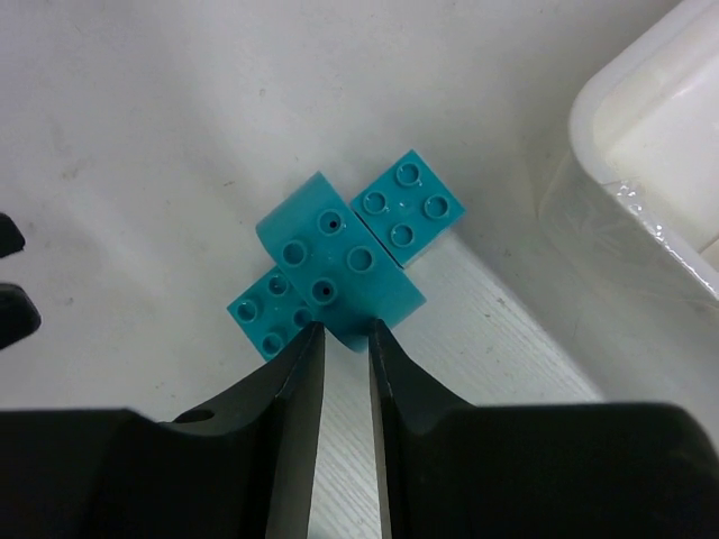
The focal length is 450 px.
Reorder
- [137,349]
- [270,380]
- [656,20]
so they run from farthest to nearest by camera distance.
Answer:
[137,349] → [656,20] → [270,380]

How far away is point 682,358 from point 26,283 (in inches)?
11.80

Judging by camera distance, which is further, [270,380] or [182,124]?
[182,124]

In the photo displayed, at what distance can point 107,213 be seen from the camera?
214mm

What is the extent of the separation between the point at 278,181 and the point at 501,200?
0.098 meters

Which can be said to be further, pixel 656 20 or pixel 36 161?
pixel 36 161

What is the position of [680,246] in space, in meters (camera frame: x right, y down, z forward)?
(0.066, -0.005, 0.090)

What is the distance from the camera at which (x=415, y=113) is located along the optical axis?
0.630 ft

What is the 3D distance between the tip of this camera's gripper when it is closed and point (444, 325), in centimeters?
5.5

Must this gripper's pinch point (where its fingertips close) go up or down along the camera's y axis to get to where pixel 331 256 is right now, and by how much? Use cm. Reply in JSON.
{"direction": "up", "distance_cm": 2.5}

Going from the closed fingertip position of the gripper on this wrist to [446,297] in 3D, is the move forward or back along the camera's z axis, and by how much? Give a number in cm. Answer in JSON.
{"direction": "forward", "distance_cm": 3.9}

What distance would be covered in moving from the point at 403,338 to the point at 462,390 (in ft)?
0.106

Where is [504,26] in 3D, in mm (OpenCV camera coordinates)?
(61, -105, 187)

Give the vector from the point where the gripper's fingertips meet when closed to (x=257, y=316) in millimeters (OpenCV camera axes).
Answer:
(-33, -3, 16)

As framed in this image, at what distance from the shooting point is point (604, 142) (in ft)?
0.584

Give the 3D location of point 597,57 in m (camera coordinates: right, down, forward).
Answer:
(0.097, -0.089, 0.181)

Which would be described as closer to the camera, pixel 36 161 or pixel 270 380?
pixel 270 380

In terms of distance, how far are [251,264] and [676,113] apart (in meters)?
0.188

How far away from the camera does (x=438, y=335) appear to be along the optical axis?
188 mm

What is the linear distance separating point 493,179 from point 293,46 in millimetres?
109

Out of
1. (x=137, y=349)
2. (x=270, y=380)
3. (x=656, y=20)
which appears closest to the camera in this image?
(x=270, y=380)

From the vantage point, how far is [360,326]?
0.489ft

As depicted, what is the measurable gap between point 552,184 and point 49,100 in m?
0.245

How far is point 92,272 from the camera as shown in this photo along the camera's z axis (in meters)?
0.215

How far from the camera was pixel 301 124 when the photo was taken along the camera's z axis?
0.200 meters

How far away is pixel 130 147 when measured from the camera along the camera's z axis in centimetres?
21.4

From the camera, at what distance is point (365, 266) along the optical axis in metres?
0.146
